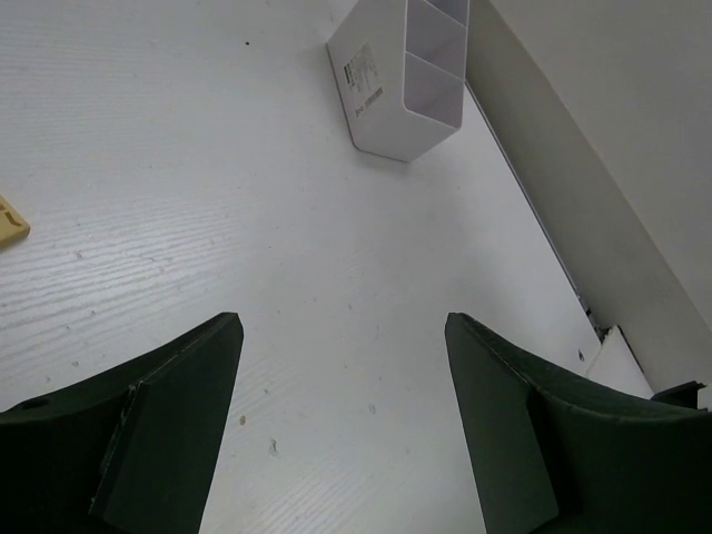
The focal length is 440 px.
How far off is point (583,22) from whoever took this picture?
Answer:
61.0 cm
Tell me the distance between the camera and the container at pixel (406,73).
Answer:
41.6 cm
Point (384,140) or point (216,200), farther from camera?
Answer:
point (384,140)
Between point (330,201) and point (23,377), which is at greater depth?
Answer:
point (330,201)
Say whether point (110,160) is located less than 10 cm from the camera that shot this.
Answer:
nope
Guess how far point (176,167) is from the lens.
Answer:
30.4 cm
